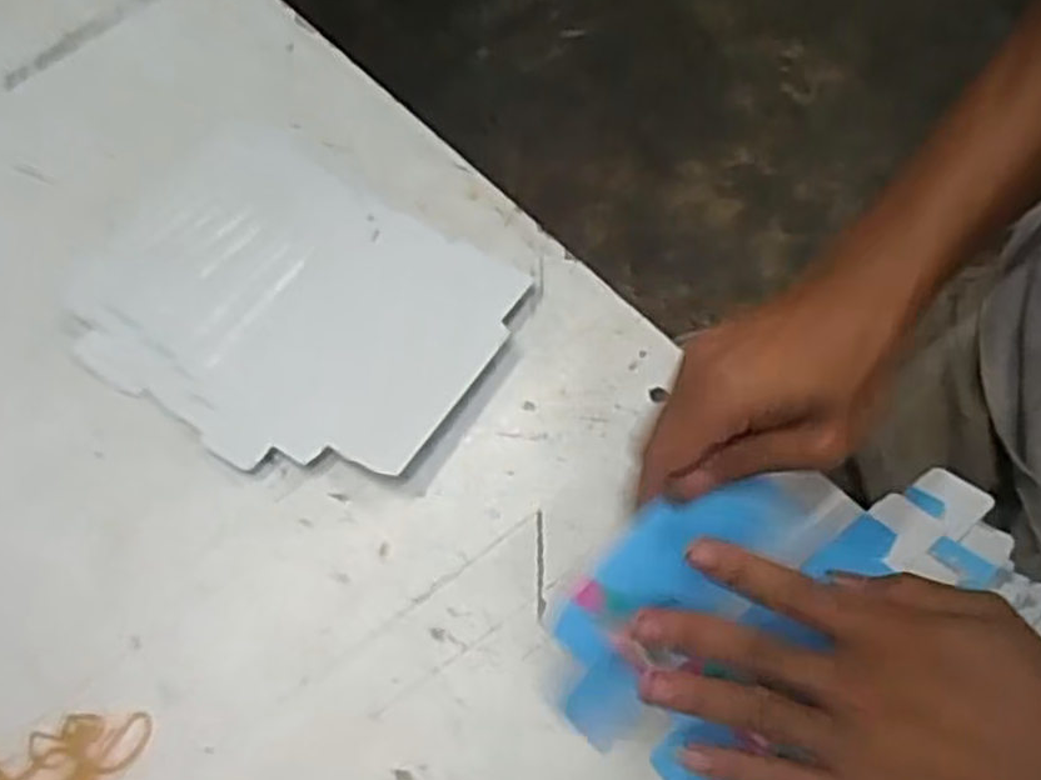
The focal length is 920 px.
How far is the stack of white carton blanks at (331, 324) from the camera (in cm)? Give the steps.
Endpoints: (122, 232), (452, 421)
True size: about 20.5 cm
Size in pixels = sqrt((452 - 122)^2 + (421 - 232)^2) = 380 px
Depth = focal length * true size / size in pixels = 920 * 20.5 / 380 = 49.6 cm
